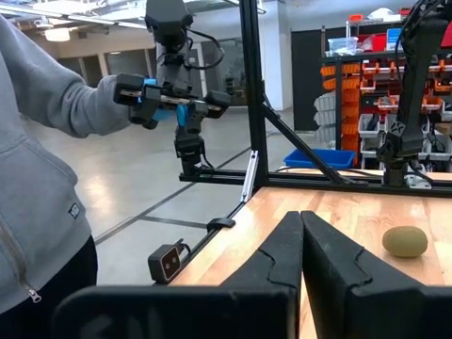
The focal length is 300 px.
The brown-green oval fruit has a width of 7.2 cm.
The brown-green oval fruit is at a depth of 50.8 cm.
